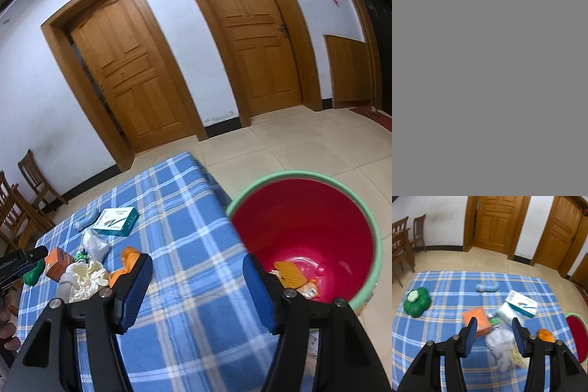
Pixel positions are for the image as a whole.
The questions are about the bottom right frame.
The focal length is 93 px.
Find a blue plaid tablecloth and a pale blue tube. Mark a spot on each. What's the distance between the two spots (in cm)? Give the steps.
Blue plaid tablecloth: pixel (439, 280), depth ≈ 26.9 cm
Pale blue tube: pixel (487, 288), depth ≈ 26.2 cm
Offset in the image plane ≈ 16.9 cm
Depth offset = 26.9 - 26.2 = 0.7 cm
Straight-line distance = √(offset in the image plane² + depth offset²) = √(16.9² + 0.7²) = 16.9 cm
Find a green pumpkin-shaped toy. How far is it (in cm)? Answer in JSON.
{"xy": [417, 301], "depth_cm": 17.4}
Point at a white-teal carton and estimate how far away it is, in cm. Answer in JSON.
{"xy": [521, 304], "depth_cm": 24.0}
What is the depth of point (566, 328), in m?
0.23
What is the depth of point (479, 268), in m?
1.30
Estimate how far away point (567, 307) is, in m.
1.11
